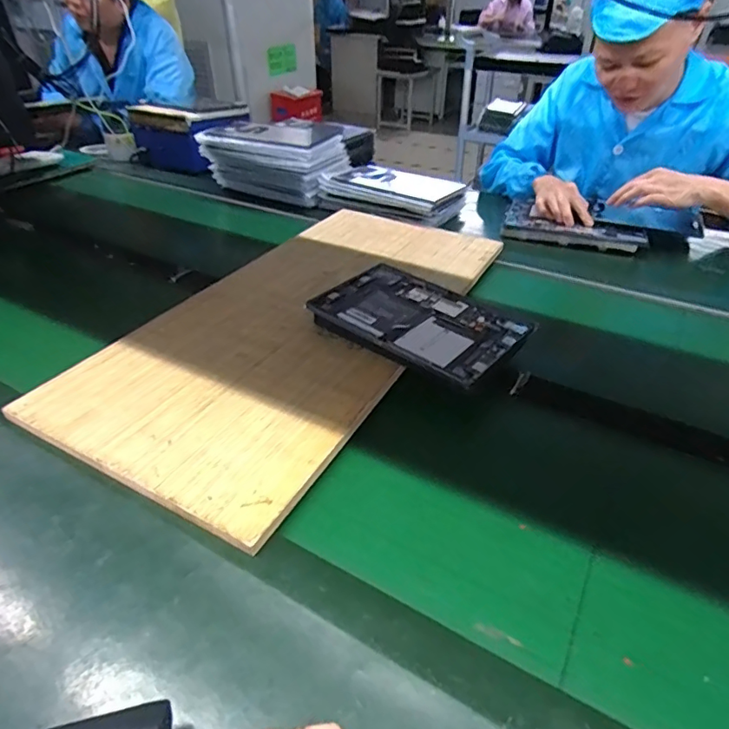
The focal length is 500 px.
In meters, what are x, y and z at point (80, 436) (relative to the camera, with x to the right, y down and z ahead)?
(-0.291, 0.074, 0.514)

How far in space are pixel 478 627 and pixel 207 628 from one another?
0.206 metres

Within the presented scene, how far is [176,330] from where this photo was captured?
669mm

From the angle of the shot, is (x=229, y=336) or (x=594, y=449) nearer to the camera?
(x=594, y=449)

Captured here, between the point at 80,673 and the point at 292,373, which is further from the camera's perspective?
the point at 292,373

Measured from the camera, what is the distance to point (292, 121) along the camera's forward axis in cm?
126.7

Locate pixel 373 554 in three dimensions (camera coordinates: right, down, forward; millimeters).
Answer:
(8, 163, 429)

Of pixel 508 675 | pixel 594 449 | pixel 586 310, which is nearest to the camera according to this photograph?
pixel 508 675

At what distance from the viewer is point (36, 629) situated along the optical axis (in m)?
0.386

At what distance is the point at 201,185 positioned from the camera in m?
1.198

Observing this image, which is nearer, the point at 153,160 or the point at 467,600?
the point at 467,600

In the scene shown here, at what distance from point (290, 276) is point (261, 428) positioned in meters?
0.343

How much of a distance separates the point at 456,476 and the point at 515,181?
2.424 feet

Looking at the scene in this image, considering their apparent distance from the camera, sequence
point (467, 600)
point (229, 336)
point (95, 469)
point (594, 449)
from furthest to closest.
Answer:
1. point (229, 336)
2. point (594, 449)
3. point (95, 469)
4. point (467, 600)

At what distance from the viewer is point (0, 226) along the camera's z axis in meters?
1.065

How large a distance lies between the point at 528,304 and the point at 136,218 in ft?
3.109

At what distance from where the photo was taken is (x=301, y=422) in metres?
0.530

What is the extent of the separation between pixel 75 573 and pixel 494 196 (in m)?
1.117

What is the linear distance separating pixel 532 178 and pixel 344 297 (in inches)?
24.48

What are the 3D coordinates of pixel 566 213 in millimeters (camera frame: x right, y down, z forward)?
(383, -287, 951)

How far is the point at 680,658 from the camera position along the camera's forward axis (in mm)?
367

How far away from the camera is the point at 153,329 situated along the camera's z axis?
670 millimetres

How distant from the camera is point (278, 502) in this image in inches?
17.67
